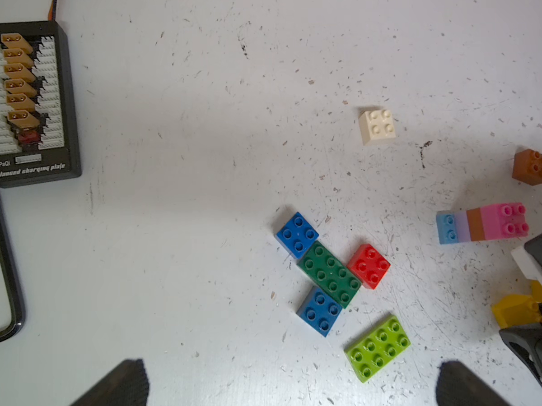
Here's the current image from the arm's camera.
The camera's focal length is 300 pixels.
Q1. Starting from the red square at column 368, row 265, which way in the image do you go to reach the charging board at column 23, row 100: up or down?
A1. Up

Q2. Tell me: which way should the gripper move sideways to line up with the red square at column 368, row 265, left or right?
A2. Right

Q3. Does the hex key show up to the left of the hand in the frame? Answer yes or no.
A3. Yes

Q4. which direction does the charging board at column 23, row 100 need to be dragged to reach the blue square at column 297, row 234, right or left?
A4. Right

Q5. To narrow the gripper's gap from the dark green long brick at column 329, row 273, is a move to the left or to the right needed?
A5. Right

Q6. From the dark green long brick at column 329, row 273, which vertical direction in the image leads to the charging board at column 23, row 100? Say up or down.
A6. Up

